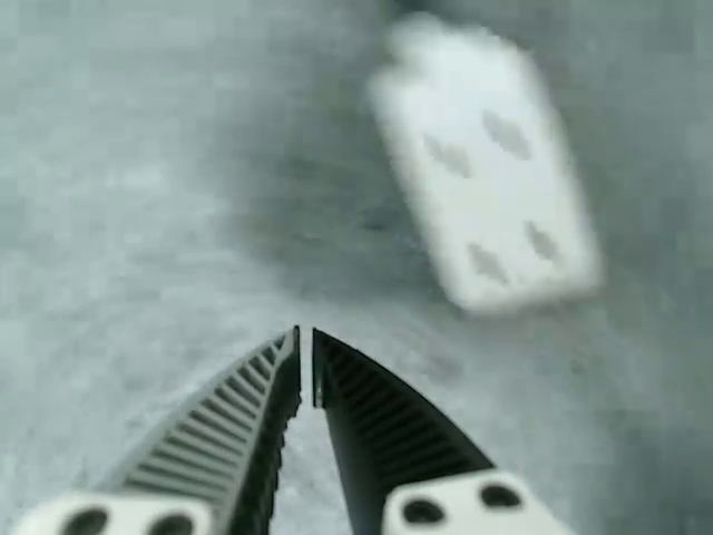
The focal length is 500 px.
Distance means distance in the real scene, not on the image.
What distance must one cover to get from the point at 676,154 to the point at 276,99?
92 mm

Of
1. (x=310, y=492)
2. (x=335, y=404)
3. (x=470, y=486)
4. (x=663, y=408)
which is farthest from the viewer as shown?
(x=310, y=492)

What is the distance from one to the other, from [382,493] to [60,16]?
131mm

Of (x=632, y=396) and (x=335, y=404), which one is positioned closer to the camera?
(x=335, y=404)

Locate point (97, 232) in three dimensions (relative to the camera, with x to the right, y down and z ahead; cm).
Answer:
(-7.1, -1.0, 13.9)

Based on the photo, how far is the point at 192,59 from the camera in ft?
0.399

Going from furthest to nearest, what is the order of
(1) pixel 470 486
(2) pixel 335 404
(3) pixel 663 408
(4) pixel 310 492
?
1. (4) pixel 310 492
2. (3) pixel 663 408
3. (2) pixel 335 404
4. (1) pixel 470 486

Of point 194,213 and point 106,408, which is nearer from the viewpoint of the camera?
point 194,213

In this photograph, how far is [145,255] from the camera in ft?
0.456

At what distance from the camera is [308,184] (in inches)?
4.98

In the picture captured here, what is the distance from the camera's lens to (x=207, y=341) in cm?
14.3

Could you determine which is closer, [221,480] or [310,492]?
[221,480]

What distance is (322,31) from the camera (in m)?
0.115

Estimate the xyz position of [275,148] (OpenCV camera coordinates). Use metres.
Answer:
(-0.019, -0.030, 0.125)

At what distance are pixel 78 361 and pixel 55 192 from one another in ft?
0.167

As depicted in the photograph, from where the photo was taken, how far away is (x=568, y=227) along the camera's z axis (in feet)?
0.394

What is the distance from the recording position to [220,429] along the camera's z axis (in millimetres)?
89

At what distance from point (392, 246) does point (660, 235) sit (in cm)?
6.2

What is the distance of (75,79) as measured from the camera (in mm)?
127

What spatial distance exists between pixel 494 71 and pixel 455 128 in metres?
0.014

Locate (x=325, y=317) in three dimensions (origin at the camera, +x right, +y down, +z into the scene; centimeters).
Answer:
(-0.8, 1.3, 13.6)

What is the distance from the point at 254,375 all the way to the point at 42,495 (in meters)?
0.120

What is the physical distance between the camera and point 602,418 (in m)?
0.132
